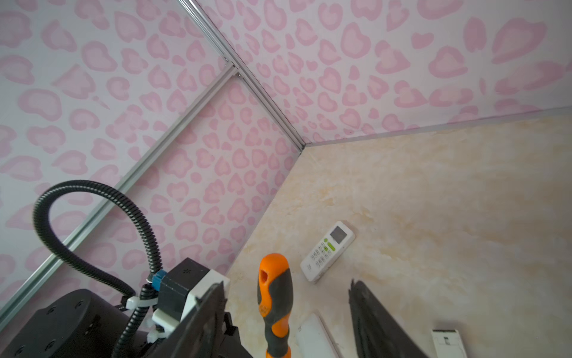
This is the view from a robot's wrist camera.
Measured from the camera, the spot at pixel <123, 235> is 23.1 inches away.
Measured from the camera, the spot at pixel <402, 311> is 12.2 inches away.
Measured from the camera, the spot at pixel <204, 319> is 2.9 inches away.
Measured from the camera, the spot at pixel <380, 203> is 17.7 inches away.
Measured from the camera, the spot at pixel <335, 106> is 25.2 inches away.
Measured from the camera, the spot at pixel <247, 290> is 22.0 inches away.
